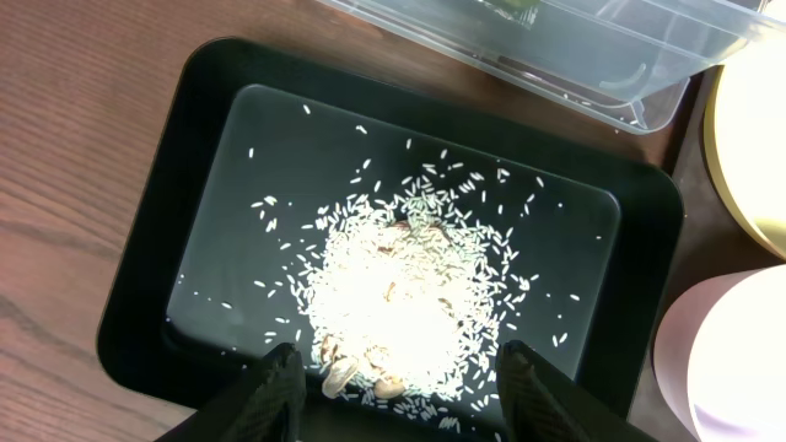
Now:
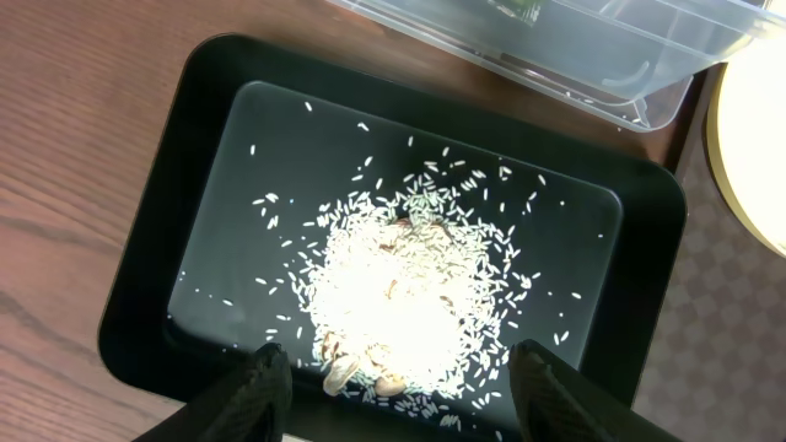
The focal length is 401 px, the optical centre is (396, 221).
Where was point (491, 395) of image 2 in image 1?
[490, 397]
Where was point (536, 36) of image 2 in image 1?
[534, 38]
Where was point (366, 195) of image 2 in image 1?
[364, 198]
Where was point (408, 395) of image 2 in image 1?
[407, 398]
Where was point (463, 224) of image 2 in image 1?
[461, 226]
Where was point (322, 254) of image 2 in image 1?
[320, 257]
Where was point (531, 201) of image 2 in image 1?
[529, 204]
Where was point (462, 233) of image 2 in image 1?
[460, 236]
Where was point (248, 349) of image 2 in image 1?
[250, 351]
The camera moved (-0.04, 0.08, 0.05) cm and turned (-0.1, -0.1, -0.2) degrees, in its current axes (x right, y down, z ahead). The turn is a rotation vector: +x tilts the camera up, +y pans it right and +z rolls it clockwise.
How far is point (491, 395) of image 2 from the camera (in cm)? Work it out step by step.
Same point in image 1: (490, 397)
Lens distortion: small
Without the rotation = (490, 397) rotated by (0.1, 0.1, 0.2) degrees = (490, 397)
Disparity in y = 397 − 395 = 2 px, too small to triangulate
Depth by eye ≈ 23.8 cm
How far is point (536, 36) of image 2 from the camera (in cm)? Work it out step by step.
Same point in image 1: (534, 38)
Lens distortion: small
Without the rotation = (534, 38) rotated by (0.1, 0.1, 0.2) degrees = (536, 38)
Disparity in y = 38 − 36 = 2 px, too small to triangulate
Depth by eye ≈ 22.6 cm
